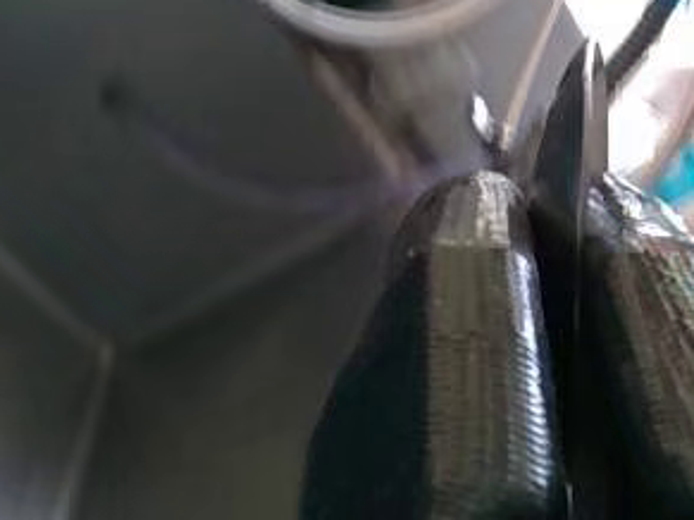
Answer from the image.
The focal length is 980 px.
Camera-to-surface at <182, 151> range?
~53.4 cm.

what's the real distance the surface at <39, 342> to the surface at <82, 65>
~16.5 cm.

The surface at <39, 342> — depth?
~56.9 cm.

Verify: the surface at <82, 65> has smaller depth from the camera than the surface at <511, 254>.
No.

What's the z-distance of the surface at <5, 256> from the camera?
~56.7 cm.

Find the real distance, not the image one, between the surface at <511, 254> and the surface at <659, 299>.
~1.2 cm.

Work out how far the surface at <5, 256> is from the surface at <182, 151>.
~12.2 cm.

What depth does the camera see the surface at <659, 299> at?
~6.6 cm.

